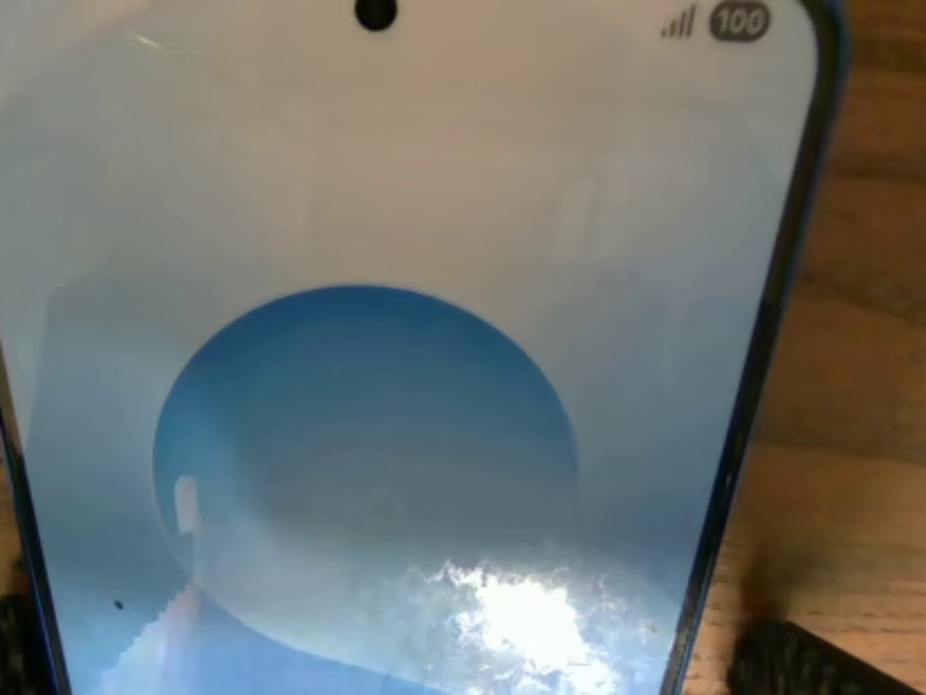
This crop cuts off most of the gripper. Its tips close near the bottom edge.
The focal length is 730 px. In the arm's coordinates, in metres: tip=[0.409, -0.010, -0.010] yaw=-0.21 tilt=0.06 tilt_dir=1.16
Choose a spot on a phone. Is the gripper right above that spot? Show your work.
Phone: at (380, 236)
Spot straight below the gripper: (385, 662)
Error right in the image ≈ -0.001 m
Error up in the image ≈ 0.057 m
Image right, in the arm's axes = (cos(yaw), sin(yaw)) = (cos(-0.21), sin(-0.21)) = (0.978, -0.208)
Image up, in the arm's axes = (-sin(yaw), cos(yaw)) = (0.208, 0.978)
Move = error right × image right + error up × image up = -0.001 × (0.978, -0.208) + 0.057 × (0.208, 0.978) = (0.011, 0.056) m
Target = tip + move = (0.409, -0.010) + (0.011, 0.056) = (0.420, 0.046) m
Length of the move = √(0.011² + 0.056²) = 0.057 m
Lined up (within 0.02 m)? 0.057 ≥ 0.02, so no
